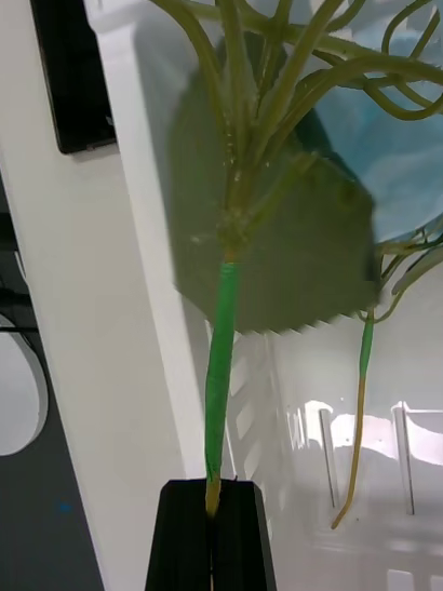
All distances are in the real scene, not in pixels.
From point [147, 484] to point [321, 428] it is 166 millimeters.
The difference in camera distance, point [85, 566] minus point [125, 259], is 1278 millimeters.
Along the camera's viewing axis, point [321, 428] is 291 millimeters out.
